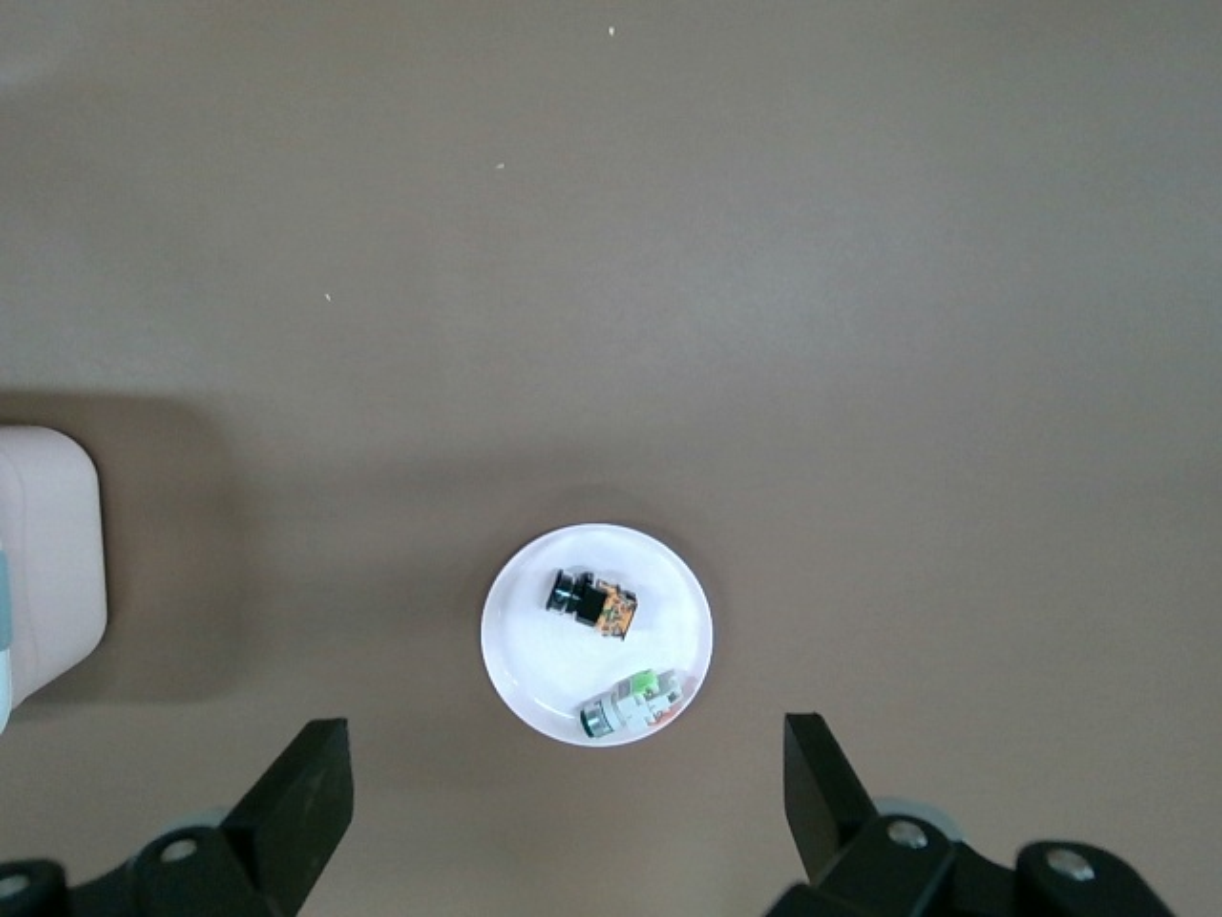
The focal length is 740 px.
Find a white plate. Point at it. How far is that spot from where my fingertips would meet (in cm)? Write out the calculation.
Where the fingertips would meet: pixel (566, 730), depth ~ 16.4 cm
White plate: pixel (548, 663), depth ~ 60.6 cm
Forward = object depth - fingertip depth = 60.6 - 16.4 = 44.2 cm
Right of the fingertips ~ -4.3 cm
Down from the fingertips ~ 10.6 cm
Total distance = sqrt(forward**2 + right**2 + down**2) = sqrt(44.2**2 + (-4.3)**2 + 10.6**2) = 45.7 cm
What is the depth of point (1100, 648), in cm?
60.1
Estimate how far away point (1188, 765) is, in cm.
61.3
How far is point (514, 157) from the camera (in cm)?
55.7
